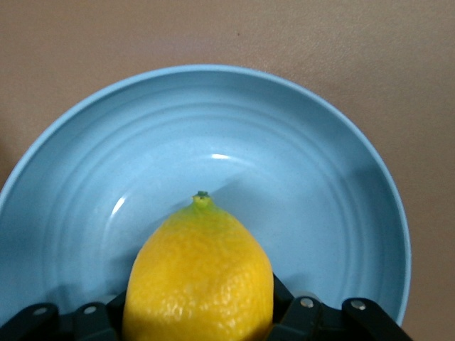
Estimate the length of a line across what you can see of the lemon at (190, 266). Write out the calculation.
Physical size ≈ 5.5 cm
Opposite edges: (133, 266), (270, 266)
Size in the image = 270 − 133 = 137 px
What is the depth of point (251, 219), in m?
0.148
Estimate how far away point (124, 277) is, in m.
0.143
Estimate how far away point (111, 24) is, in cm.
13.4
